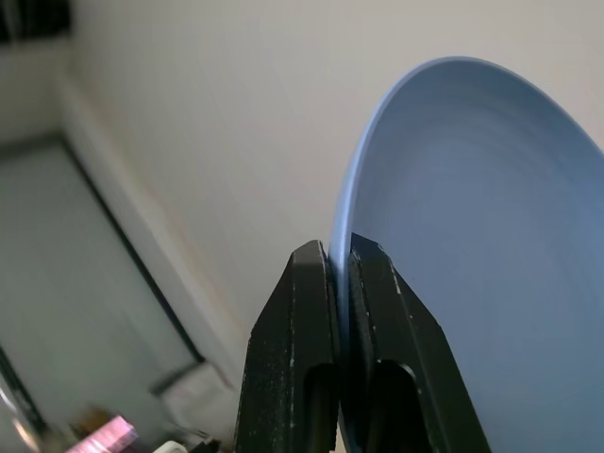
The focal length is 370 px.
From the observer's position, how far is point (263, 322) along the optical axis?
67 millimetres

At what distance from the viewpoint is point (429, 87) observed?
13.2 cm

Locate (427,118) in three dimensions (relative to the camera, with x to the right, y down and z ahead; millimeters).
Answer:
(49, -41, 139)

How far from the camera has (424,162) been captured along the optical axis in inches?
5.49

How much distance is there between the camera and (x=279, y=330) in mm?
65

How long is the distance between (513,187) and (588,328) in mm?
72

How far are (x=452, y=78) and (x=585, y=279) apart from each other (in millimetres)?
119

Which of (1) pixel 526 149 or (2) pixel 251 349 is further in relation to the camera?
(1) pixel 526 149

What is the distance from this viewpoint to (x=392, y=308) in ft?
0.223

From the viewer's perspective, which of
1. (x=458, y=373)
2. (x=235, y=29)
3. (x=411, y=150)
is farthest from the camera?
(x=235, y=29)

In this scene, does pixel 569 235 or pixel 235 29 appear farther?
pixel 235 29

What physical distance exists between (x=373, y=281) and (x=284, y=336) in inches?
0.81

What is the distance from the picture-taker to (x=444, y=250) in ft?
0.446

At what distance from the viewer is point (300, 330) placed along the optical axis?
0.064 meters

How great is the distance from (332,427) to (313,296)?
2.2 cm

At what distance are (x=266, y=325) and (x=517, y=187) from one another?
0.156 meters

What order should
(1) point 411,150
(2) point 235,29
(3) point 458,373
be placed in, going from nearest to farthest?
(3) point 458,373
(1) point 411,150
(2) point 235,29

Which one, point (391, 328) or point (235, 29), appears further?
point (235, 29)

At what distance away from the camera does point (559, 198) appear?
0.597ft

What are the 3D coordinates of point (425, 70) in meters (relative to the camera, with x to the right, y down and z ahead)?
(0.043, -0.053, 0.124)

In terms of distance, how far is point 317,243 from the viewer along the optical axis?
0.280 ft

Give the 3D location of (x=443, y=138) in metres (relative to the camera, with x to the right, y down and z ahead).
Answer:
(0.058, -0.035, 0.148)
